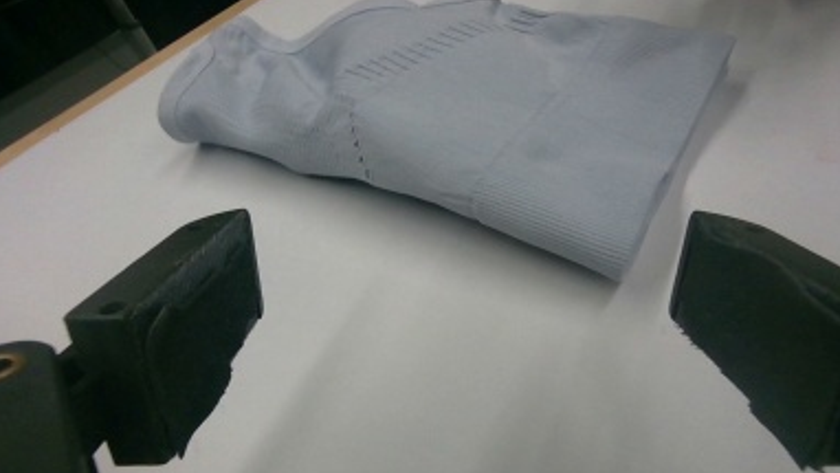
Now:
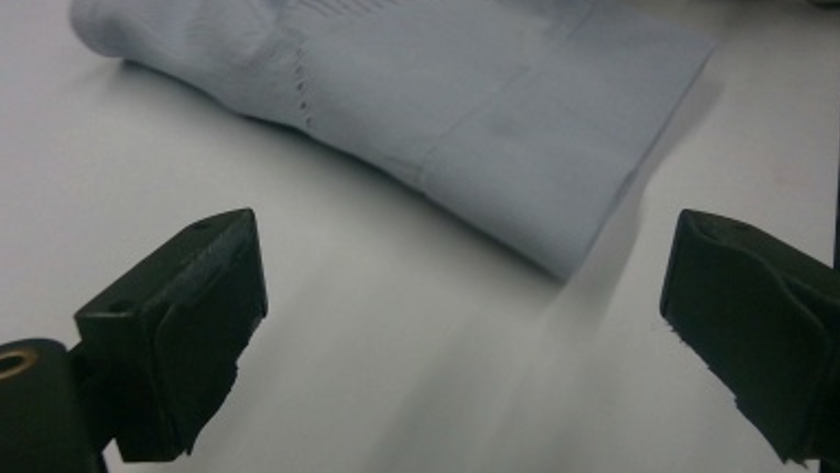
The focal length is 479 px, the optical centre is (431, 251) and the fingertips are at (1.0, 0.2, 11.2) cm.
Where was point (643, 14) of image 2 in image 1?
[658, 25]
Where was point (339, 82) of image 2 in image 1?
[390, 134]
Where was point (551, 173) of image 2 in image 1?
[589, 185]
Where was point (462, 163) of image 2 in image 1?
[508, 188]
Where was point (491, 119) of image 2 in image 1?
[528, 145]
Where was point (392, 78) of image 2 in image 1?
[435, 123]
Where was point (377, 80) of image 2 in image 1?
[422, 127]
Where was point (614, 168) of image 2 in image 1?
[649, 172]
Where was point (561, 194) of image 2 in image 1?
[602, 203]
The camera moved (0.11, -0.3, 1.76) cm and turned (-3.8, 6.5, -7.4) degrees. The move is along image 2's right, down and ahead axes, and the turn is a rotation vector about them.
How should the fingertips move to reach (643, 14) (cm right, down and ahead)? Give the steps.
In image 1: (658, 25)
Lens distortion: small
Corrected for the turn = (658, 25) rotated by (3.8, -6.5, 7.4) degrees = (629, 25)
Parallax in x = 629 − 643 = -14 px
Pixels from centre = 629 − 431 = 198 px
Depth = (focal length × move right − pixels from centre × move ahead) ÷ parallax = (479 × 0.11 − 198 × 1.76) ÷ (-14) = (52.69 − 348.48) ÷ (-14) = -295.79 ÷ (-14) = 21.1 cm
Right of the camera ≈ 9.4 cm
Down from the camera ≈ -10.6 cm
Offset = (right, down, depth) − fingertips = (9.4, -10.6, 21.1) − (1.0, 0.2, 11.2) = (8.4, -10.8, 9.9) cm
Is that point where the fingertips would close? no
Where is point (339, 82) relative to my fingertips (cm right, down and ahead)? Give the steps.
In image 1: (390, 134)
Lens distortion: small
Corrected for the turn = (390, 134) rotated by (3.8, -6.5, 7.4) degrees = (351, 90)
Parallax in x = 351 − 339 = 12 px
Pixels from centre = 351 − 431 = -80 px
Depth = (focal length × move right − pixels from centre × move ahead) ÷ parallax = (479 × 0.11 − (-80) × 1.76) ÷ 12 = (52.69 − (-140.8)) ÷ 12 = 193.49 ÷ 12 = 16.1 cm
Right of the camera = (x − centre x) × depth ÷ focal length = (339 − 431) × 16.1 ÷ 479 = -3.1 cm
Down from the camera = (y − centre y) × depth ÷ focal length = (82 − 251) × 16.1 ÷ 479 = -5.7 cm
Offset = (right, down, depth) − fingertips = (-3.1, -5.7, 16.1) − (1.0, 0.2, 11.2) = (-4.1, -5.9, 4.9) cm
Is that point where the fingertips would close? no
